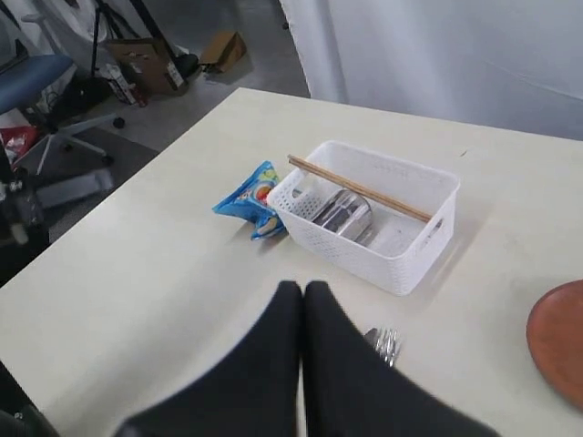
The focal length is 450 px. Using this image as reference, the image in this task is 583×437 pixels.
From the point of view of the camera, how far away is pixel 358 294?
1.857ft

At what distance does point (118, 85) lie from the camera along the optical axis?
309.9 cm

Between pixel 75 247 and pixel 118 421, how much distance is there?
37.5cm

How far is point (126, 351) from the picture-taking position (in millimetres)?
610

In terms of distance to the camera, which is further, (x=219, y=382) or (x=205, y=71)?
(x=205, y=71)

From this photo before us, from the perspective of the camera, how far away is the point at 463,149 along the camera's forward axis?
27.40 inches

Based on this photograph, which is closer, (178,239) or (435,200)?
(435,200)

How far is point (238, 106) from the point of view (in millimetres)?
1012

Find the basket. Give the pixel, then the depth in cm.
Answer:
(355, 247), 51.4 cm

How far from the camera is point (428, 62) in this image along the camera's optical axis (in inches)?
33.55

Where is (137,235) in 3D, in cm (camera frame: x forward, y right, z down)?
(78.3, -26.6, 6.1)

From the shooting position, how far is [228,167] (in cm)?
85.1

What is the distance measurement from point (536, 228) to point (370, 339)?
24.9 cm

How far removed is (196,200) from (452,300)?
0.47m

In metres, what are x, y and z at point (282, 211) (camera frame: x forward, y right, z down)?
(0.585, -0.010, 0.015)

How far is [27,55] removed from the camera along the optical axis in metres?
2.69

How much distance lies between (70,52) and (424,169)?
333.5 cm

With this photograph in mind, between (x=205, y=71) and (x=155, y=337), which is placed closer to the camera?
(x=155, y=337)
